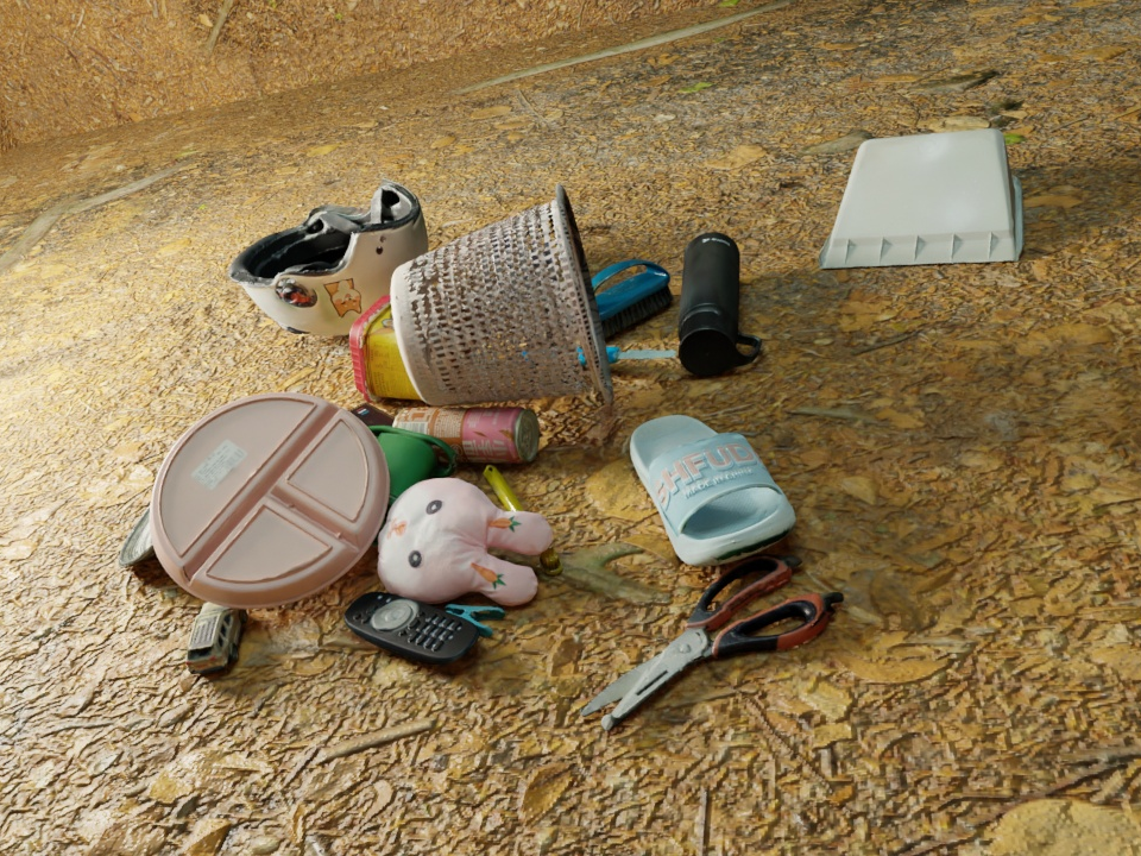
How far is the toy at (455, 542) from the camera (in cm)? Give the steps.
Edge pixels: (377, 539), (553, 538)
Actual span across the line of sight ≈ 15.4 cm
Apparent span = √((553 − 377)² + (539 − 538)²) = 176 px
Focal length ≈ 1090 px
Distance = focal length × actual span ÷ apparent span = 1090 × 15.4 ÷ 176 = 95.4 cm
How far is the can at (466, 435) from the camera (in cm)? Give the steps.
Edge pixels: (392, 426), (539, 426)
Actual span across the line of sight ≈ 15.1 cm
Apparent span = 539 − 392 = 147 px
Distance = focal length × actual span ÷ apparent span = 1090 × 15.1 ÷ 147 = 112.0 cm
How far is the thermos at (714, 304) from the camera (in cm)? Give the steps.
Edge pixels: (718, 232), (717, 375)
Actual span across the line of sight ≈ 16.3 cm
Apparent span = √((718 − 717)² + (375 − 232)²) = 143 px
Distance = focal length × actual span ÷ apparent span = 1090 × 16.3 ÷ 143 = 124.2 cm
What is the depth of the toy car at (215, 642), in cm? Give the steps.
Edge pixels: (223, 606), (206, 674)
Actual span across the line of sight ≈ 6.2 cm
Apparent span = √((223 − 206)² + (674 − 606)²) = 70 px
Distance = focal length × actual span ÷ apparent span = 1090 × 6.2 ÷ 70 = 96.5 cm
